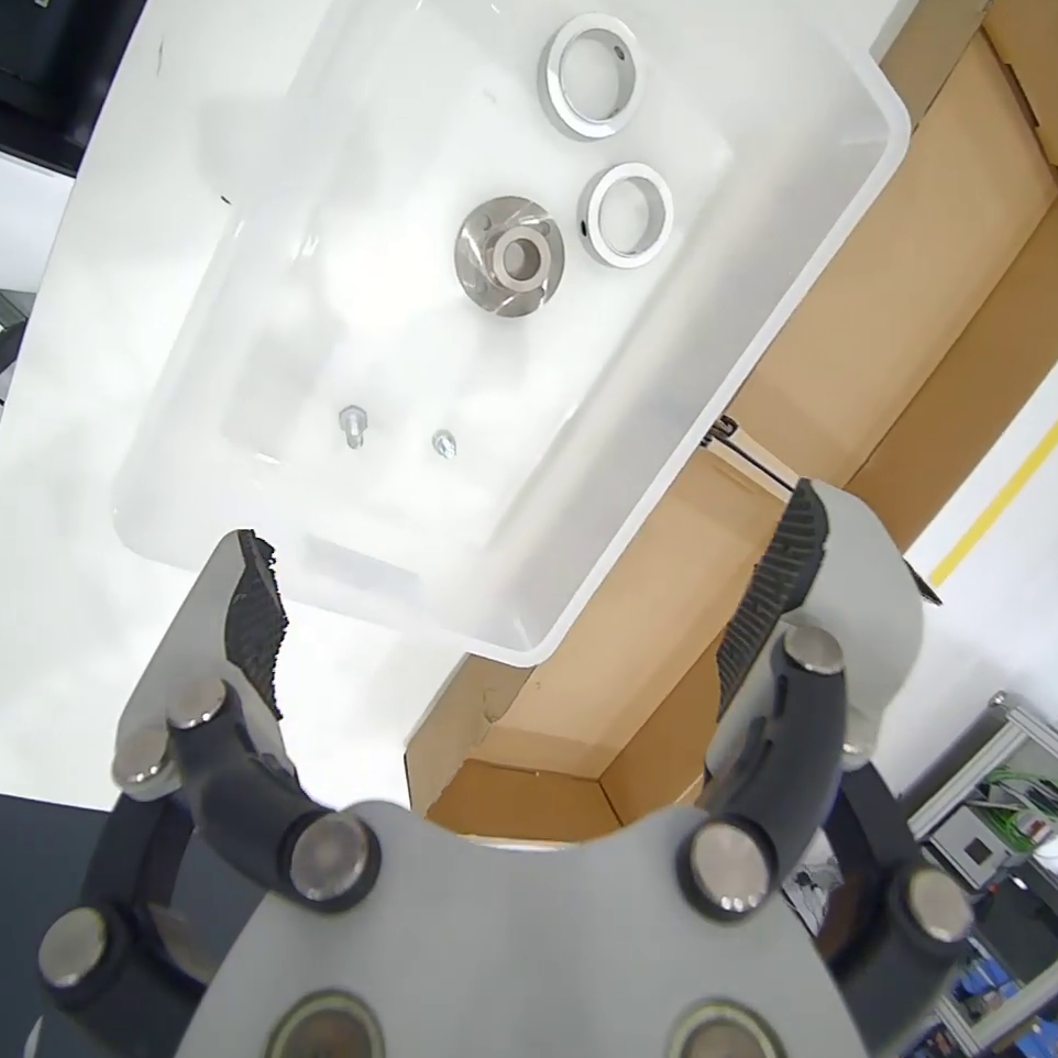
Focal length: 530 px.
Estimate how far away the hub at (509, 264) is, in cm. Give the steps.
Actual span: about 5.7 cm
Opposite edges: (509, 196), (509, 318)
Span in pixels = 318 - 196 = 122 px
Depth = focal length * actual span / span in pixels = 530 * 5.7 / 122 = 24.8 cm
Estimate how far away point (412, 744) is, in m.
0.39
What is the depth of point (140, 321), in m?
0.24
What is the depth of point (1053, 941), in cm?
209.8
